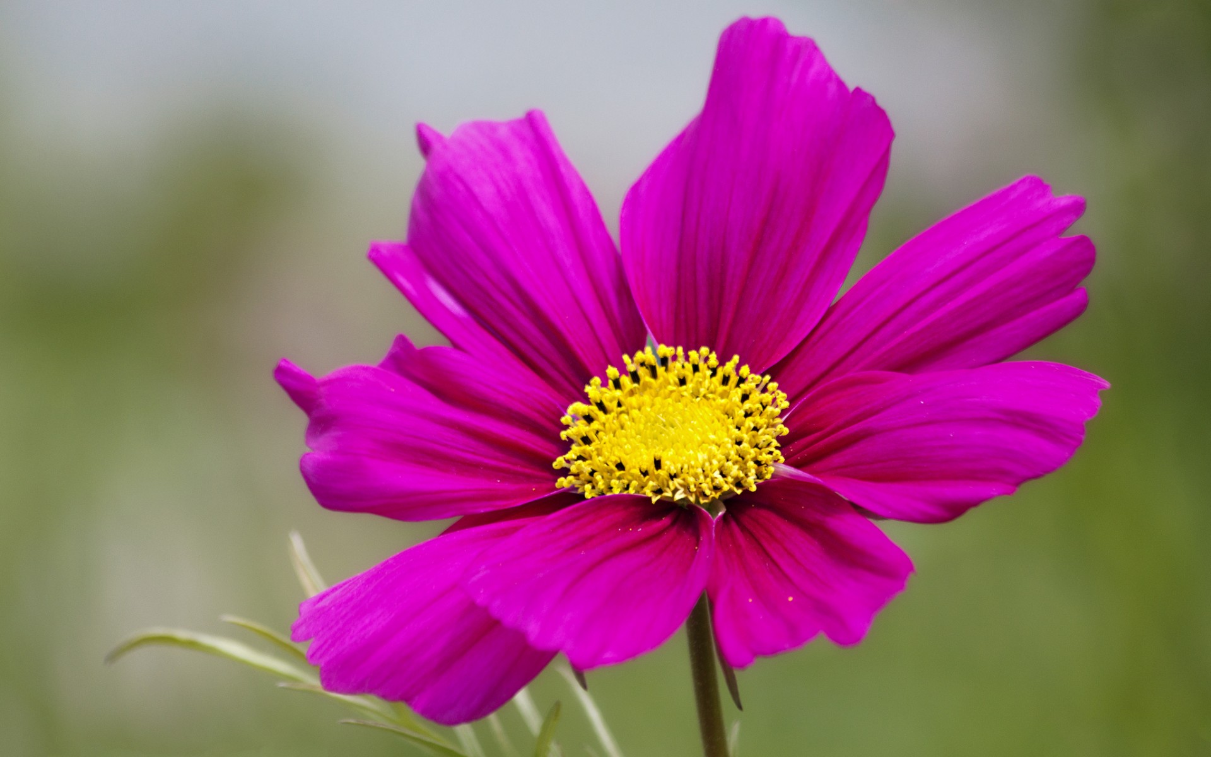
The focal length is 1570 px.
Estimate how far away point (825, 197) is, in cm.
13.3
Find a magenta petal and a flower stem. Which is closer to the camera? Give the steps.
Magenta petal: pixel (757, 200), depth ≈ 13.6 cm
Flower stem: pixel (706, 681), depth ≈ 11.2 cm
Compare the depths: 11.2 < 13.6
Closer: flower stem
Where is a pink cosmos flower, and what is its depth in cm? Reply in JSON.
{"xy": [676, 413], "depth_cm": 13.6}
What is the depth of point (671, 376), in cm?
13.9
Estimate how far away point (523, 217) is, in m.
0.138
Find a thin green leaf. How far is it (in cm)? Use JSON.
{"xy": [212, 648], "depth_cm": 12.3}
